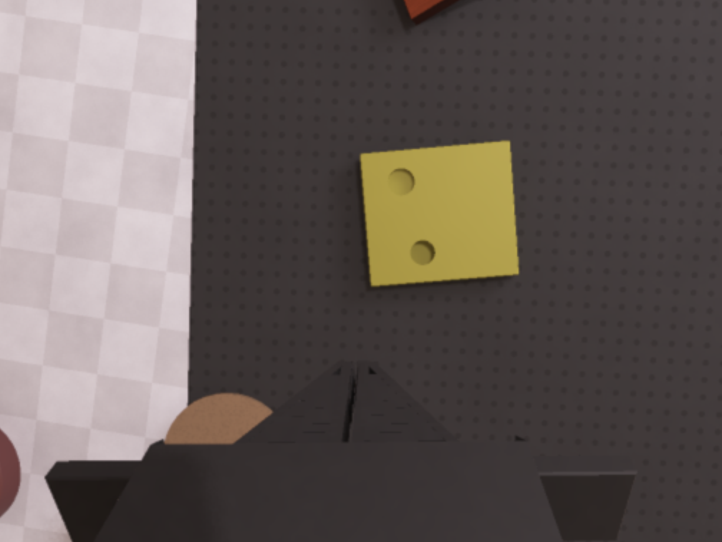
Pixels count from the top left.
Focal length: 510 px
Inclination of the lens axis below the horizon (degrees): 85
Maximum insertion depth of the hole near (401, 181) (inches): 0.2
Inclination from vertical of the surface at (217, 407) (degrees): 90
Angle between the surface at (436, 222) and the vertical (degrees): 90
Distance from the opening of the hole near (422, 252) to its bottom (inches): 0.3
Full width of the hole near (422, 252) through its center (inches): 0.7
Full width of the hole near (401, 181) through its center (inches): 0.7
